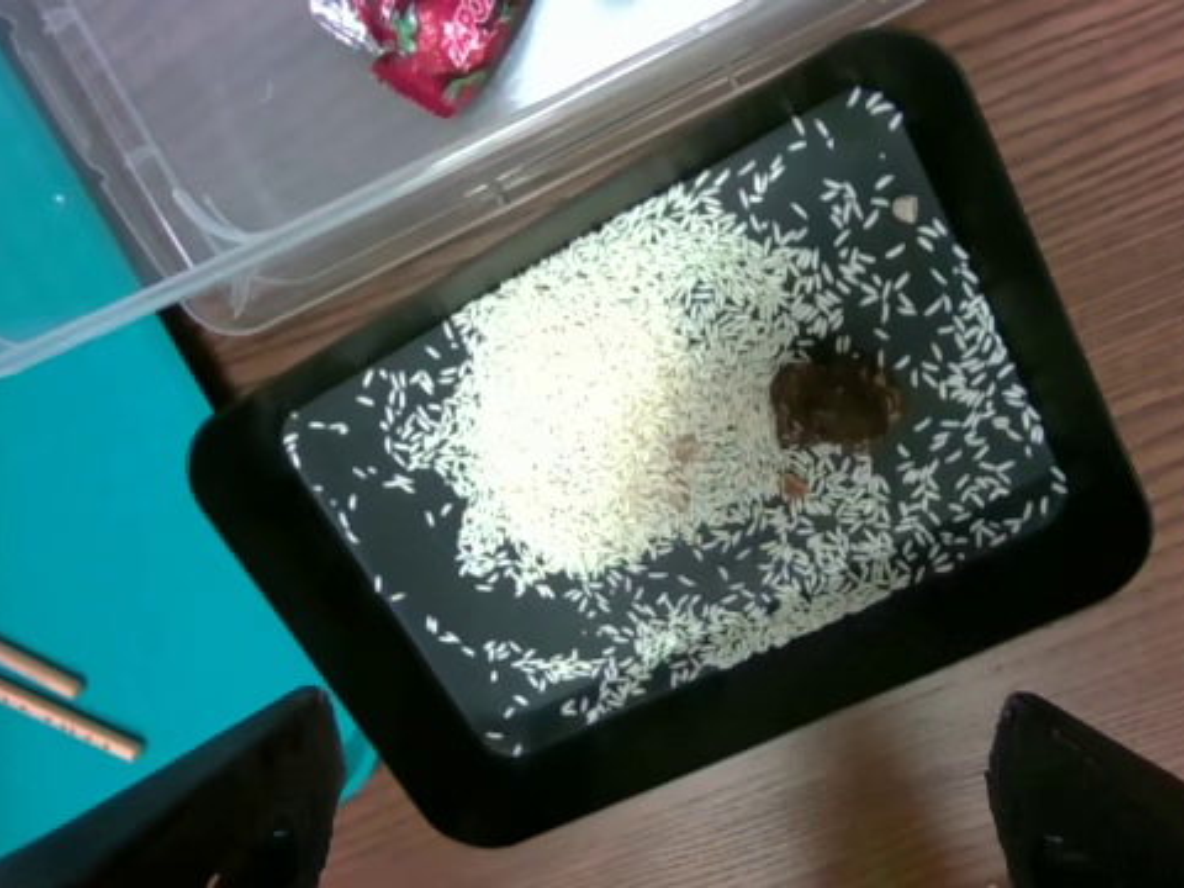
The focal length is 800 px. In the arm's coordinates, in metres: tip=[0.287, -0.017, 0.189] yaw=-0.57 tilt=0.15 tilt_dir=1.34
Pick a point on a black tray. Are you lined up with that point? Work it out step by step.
Black tray: pixel (489, 797)
Where the gripper would land: (693, 384)
Error right in the image ~ -0.077 m
Error up in the image ~ -0.165 m
Image right, in the arm's axes = (cos(yaw), sin(yaw)) = (cos(-0.57), sin(-0.57)) = (0.842, -0.540)
Image up, in the arm's axes = (-sin(yaw), cos(yaw)) = (0.540, 0.842)
Move = error right * image right + error up * image up = -0.077 * (0.842, -0.540) + (-0.165) * (0.540, 0.842) = (-0.154, -0.097) m
New position = tip + move = (0.287, -0.017) + (-0.154, -0.097) = (0.133, -0.114) m
Length of the move = sqrt((-0.154)**2 + (-0.097)**2) = 0.182 m
Lined up (within 0.02 m)? 0.182 >= 0.02, so no
